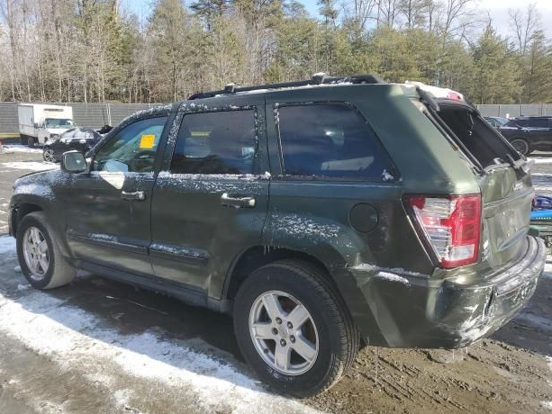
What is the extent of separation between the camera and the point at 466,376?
3.23m

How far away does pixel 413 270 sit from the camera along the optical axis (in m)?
2.45

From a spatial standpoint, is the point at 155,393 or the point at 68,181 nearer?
the point at 155,393

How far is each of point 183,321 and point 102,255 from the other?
2.97 ft

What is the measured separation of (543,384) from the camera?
10.2ft

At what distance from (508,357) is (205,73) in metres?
39.8

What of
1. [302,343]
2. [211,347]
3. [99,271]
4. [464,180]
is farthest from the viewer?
[99,271]

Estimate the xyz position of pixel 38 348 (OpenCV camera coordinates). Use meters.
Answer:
(-1.80, 1.08, 3.63)

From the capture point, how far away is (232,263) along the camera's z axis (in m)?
3.12

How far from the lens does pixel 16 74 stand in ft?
144

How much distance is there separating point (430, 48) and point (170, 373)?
45872 millimetres

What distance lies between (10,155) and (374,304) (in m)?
25.1

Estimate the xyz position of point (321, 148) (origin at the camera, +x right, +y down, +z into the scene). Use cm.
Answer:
(27, -35, 287)

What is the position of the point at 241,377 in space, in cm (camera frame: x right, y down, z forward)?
(-23, 113, 319)

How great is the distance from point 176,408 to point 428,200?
6.22ft

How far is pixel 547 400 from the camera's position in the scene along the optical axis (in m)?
2.94

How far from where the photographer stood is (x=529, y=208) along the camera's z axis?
11.4ft

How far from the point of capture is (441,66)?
44.5 m

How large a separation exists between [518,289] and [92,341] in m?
3.02

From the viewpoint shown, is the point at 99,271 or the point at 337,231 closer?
the point at 337,231

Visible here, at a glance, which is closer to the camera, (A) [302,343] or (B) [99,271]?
(A) [302,343]

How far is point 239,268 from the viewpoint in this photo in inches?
127

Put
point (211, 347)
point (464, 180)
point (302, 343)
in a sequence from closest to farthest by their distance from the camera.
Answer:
point (464, 180)
point (302, 343)
point (211, 347)
